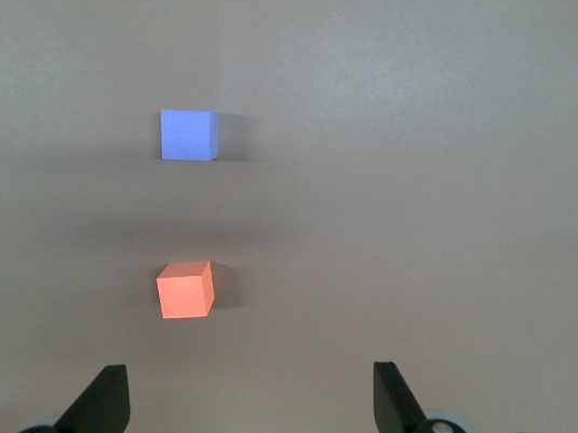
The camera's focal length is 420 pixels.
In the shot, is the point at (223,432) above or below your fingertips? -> The point at (223,432) appears below the fingertips in the shot.
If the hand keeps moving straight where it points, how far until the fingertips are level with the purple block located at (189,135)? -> Around 0.359m to go.
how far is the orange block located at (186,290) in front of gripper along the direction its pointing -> Approx. 0.390m.
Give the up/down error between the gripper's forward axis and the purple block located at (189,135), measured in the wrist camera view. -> 0.120m up.
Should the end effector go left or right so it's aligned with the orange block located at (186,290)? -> My answer: left.
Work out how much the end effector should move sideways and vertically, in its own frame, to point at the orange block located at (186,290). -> The gripper should go 0.110m left and 0.083m down.
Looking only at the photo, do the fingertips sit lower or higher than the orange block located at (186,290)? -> In the photo, the fingertips appear lower than the orange block located at (186,290).
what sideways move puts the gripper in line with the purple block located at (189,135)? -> For the purple block located at (189,135): 0.094m left.
